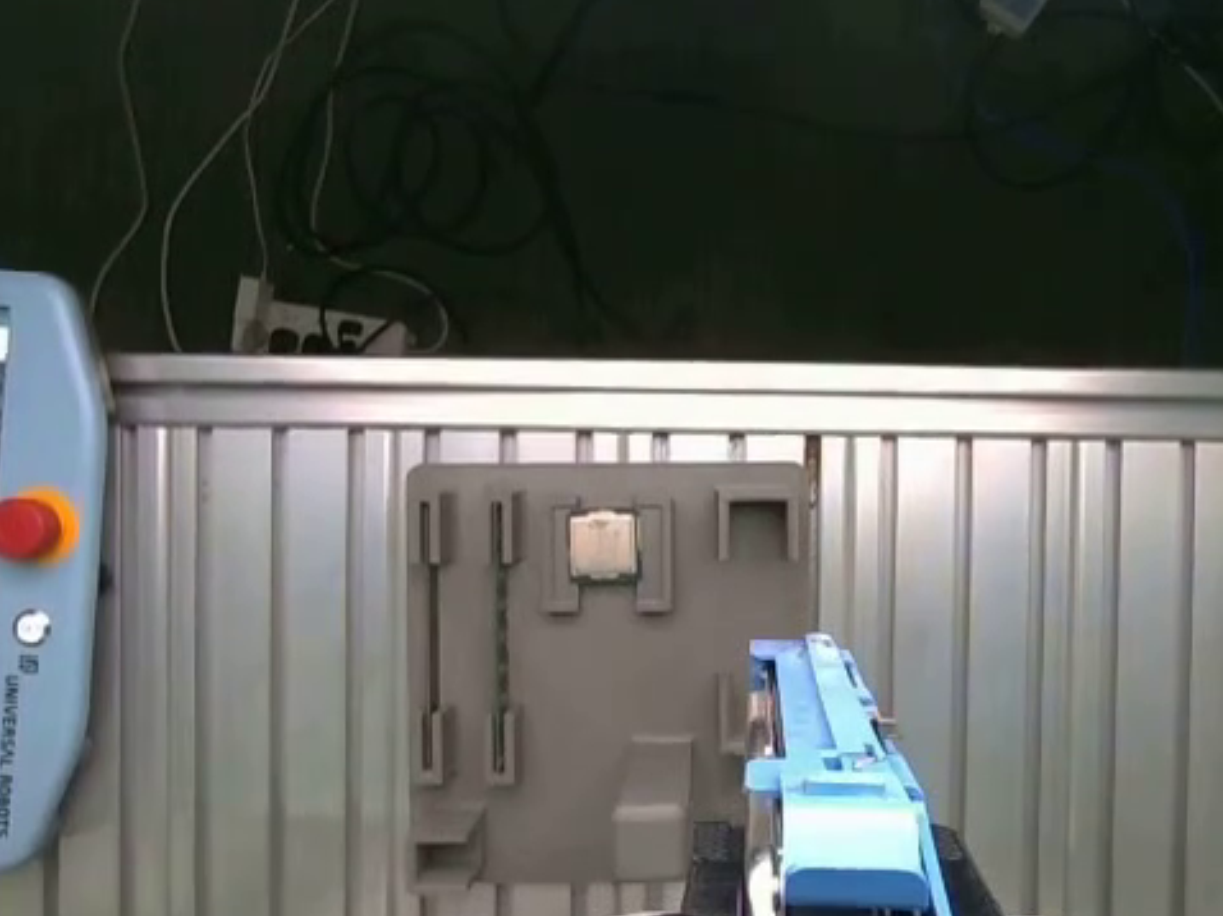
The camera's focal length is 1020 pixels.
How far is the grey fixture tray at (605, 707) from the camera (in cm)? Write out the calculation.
Physical size ≈ 21.6 cm
Edge pixels: (608, 466), (608, 881)
Size in pixels = 881 − 466 = 415 px
Depth = focal length × physical size ÷ size in pixels = 1020 × 21.6 ÷ 415 = 53.1 cm
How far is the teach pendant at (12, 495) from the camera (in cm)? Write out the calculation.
Physical size ≈ 29.2 cm
Edge pixels: (12, 272), (12, 866)
Size in pixels = 866 − 272 = 594 px
Depth = focal length × physical size ÷ size in pixels = 1020 × 29.2 ÷ 594 = 50.1 cm
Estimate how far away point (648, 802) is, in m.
0.399
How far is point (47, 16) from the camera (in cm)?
135.5
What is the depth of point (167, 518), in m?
0.526
